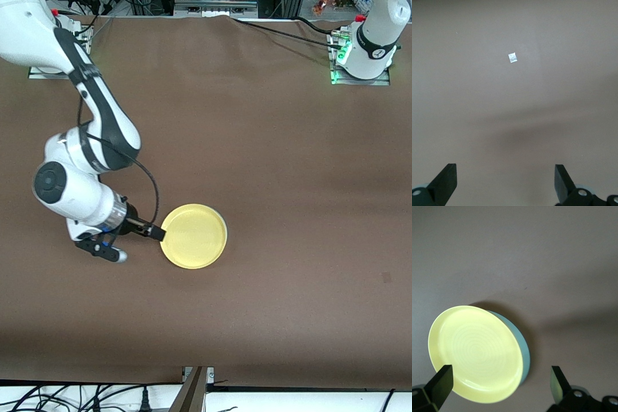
<question>In gripper-forward terms, how far away is the yellow plate located at (475, 352) from the tips? I need it in cm. Digits only.</question>
<answer>12.9</answer>
<question>How much lateral travel brings the tool tip in line with the green plate located at (525, 351)? I need it in cm. Digits only. Count right as positive.</question>
<answer>2.9</answer>
<question>Which way should I jog the tool to line it up with the yellow plate located at (475, 352), left or right?</question>
<answer>left</answer>
